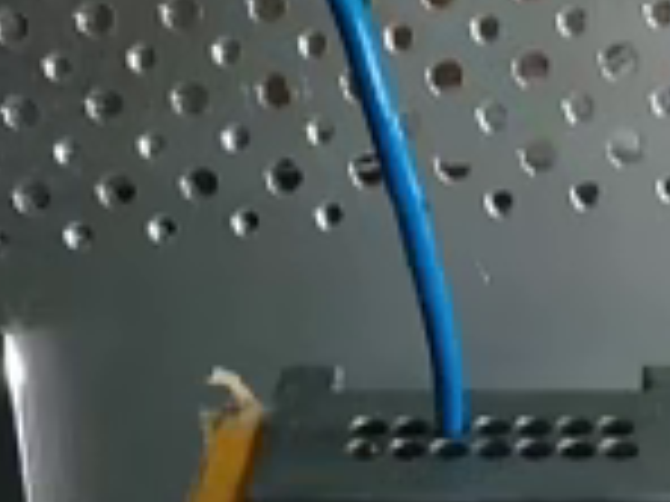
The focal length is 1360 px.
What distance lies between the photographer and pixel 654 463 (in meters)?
0.112

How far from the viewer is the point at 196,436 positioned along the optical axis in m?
0.331

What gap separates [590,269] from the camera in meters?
0.312

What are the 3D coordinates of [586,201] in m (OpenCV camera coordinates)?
(0.058, -0.012, 0.314)

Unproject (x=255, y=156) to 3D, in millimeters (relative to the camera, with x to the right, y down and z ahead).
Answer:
(-18, -22, 321)

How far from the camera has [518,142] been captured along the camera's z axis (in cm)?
31.1

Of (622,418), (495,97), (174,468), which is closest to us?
(622,418)

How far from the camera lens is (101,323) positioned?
13.06 inches

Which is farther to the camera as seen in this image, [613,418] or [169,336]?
[169,336]

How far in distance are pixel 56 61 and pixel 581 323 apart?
13.7 centimetres

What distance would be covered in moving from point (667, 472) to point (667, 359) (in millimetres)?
207

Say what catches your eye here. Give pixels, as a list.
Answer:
- cable [378, 74]
- grey perforated block [500, 472]

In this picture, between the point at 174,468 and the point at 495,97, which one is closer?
the point at 495,97

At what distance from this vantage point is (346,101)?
0.316 m

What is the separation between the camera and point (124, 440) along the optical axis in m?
0.334

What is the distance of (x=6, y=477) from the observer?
0.335 m

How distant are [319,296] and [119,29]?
0.253 ft
